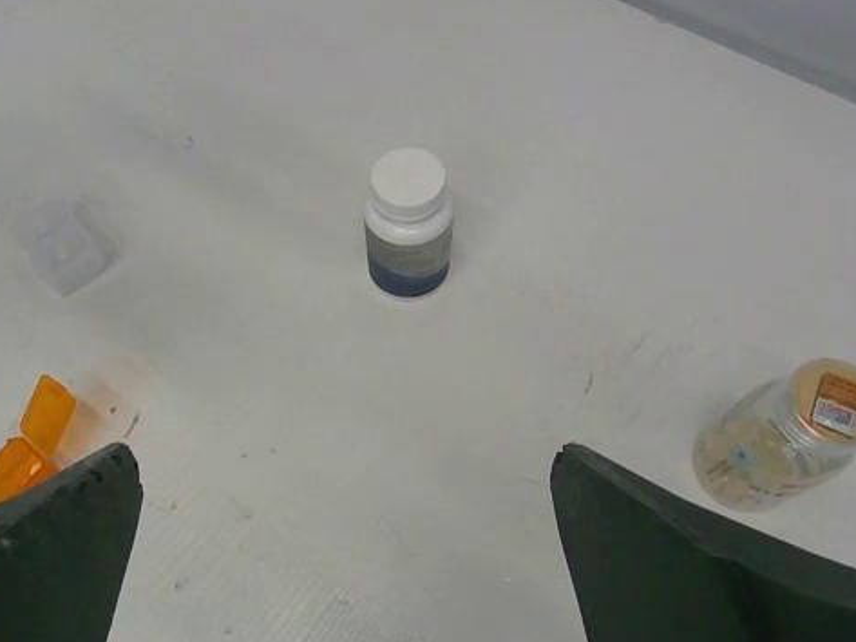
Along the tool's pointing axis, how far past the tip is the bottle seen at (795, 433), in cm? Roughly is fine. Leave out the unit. 9
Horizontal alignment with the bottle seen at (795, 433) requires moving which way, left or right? right
